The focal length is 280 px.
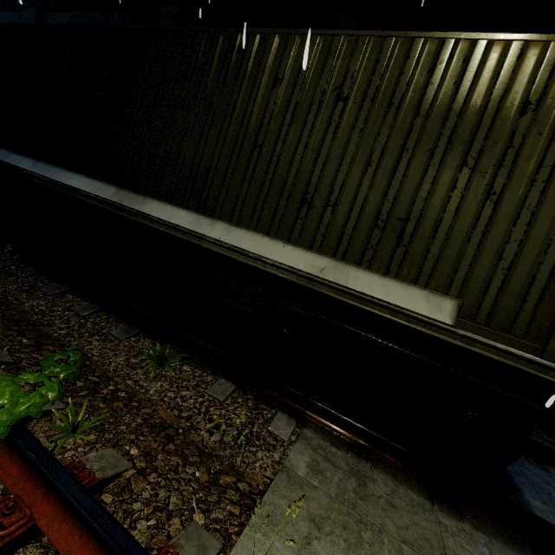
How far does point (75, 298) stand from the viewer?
411cm

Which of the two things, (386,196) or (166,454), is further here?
(386,196)

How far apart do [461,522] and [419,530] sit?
1.71ft

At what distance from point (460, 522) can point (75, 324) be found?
4.47 metres

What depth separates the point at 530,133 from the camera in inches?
95.7

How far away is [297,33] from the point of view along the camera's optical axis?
10.6ft

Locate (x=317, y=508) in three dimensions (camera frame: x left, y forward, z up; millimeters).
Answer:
(-286, 1970, -1640)

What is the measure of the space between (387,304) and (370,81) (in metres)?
2.35

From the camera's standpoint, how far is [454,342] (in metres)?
2.40

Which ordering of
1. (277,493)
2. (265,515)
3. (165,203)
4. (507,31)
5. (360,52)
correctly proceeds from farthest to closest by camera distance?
(507,31) > (165,203) > (360,52) > (277,493) > (265,515)

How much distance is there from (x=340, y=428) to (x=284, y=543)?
4.56 ft

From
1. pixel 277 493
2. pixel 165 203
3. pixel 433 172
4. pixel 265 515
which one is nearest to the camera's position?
pixel 265 515

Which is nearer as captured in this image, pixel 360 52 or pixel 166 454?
pixel 166 454

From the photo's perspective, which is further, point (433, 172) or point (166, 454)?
point (433, 172)

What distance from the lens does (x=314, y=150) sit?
3168 millimetres

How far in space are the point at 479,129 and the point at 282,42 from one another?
2460 millimetres

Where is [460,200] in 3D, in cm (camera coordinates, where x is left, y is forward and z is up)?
(-171, 260, 72)

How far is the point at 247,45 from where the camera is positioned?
3488 mm

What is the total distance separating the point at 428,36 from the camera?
2721 millimetres

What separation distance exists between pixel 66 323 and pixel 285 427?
2.98 metres

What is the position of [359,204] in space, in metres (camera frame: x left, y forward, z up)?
(-0.87, 2.94, 0.78)

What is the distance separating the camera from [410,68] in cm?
278

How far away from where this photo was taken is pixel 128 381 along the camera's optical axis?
2846 mm
